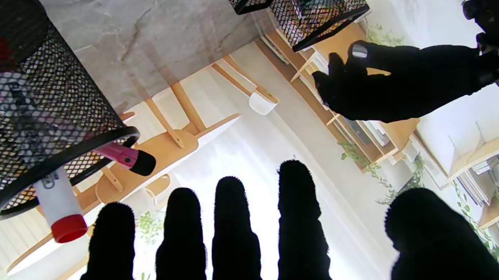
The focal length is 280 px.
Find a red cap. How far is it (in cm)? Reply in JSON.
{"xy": [70, 226], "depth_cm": 12.0}
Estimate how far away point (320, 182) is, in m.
0.50
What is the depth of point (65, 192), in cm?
12.7
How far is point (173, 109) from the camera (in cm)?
48.1
